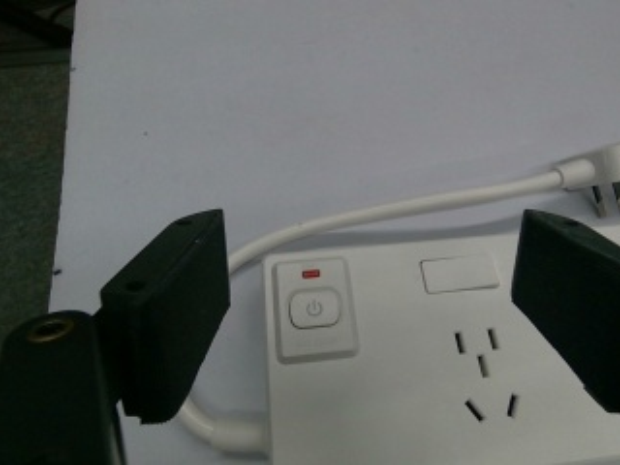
Depth of the power strip near x=516, y=369 from the viewer in mm? It may not be in the frame, in which case answer None. Roughly 145 mm.
If I'm looking through this camera, how far away is the spot at x=425, y=219 in mm? 201 mm or so.
Compute the norm of the vector from the spot at x=214, y=150 to the spot at x=541, y=372. In mm, please. 180 mm or so.
